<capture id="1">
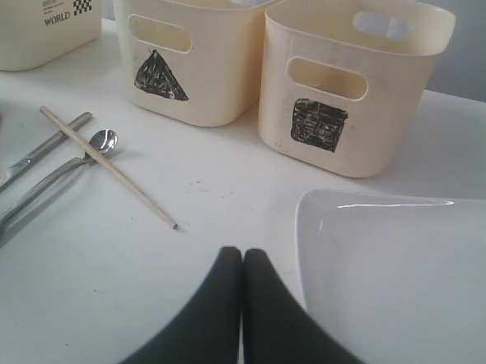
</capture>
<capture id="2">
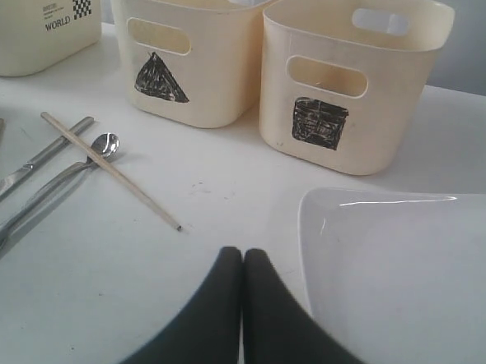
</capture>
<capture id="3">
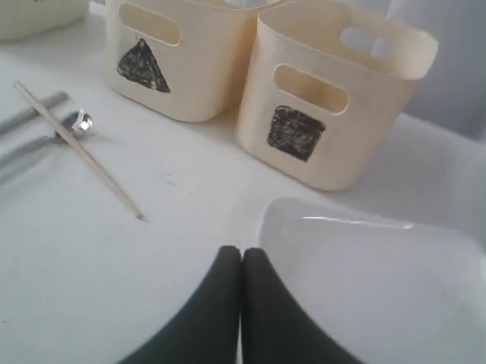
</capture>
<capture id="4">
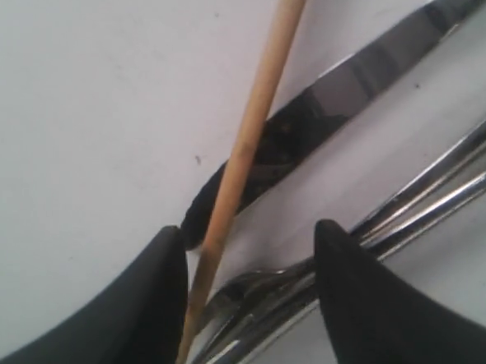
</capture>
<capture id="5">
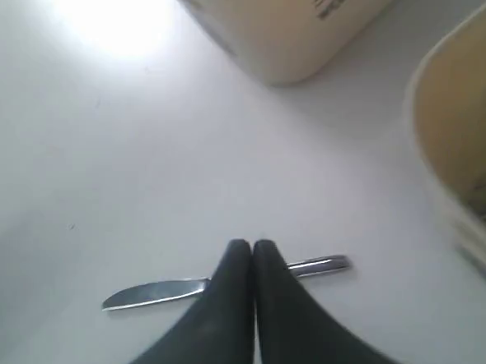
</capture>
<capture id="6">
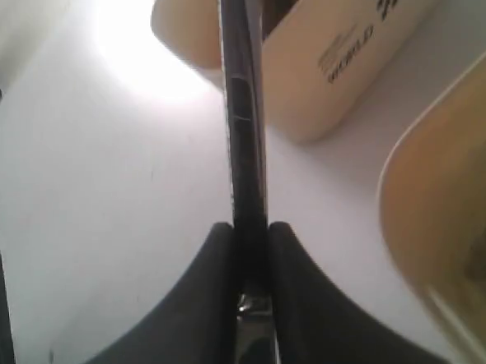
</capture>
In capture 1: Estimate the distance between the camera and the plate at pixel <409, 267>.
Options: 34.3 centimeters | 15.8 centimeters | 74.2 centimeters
34.3 centimeters
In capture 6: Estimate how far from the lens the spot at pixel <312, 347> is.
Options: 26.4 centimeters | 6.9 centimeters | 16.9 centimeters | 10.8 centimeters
6.9 centimeters
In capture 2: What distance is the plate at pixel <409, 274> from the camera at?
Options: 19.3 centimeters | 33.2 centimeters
33.2 centimeters
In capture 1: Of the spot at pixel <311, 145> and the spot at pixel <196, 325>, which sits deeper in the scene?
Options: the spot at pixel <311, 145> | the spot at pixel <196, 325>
the spot at pixel <311, 145>
